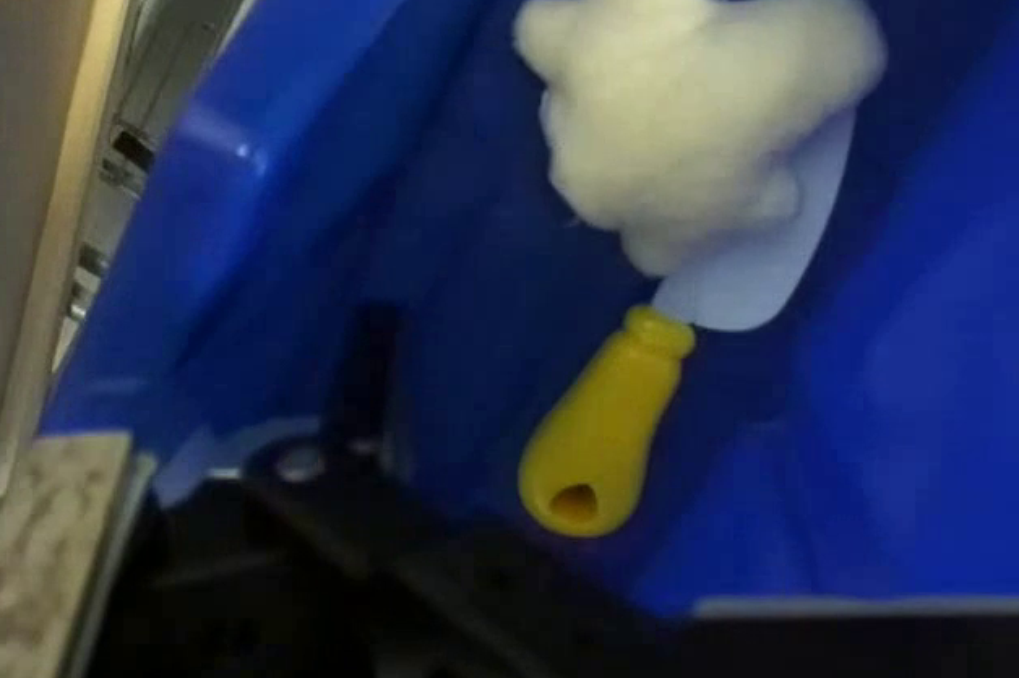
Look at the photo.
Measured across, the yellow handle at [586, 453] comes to 2.1 centimeters.
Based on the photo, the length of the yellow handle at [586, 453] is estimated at 5.1 centimeters.
